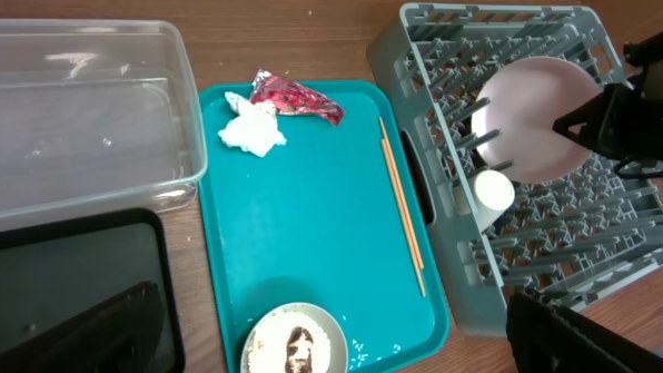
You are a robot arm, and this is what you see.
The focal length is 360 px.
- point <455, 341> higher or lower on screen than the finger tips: lower
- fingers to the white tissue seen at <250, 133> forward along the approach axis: 37 cm
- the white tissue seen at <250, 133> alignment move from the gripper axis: 11 cm to the left, then 9 cm down
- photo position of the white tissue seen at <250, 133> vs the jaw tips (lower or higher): higher
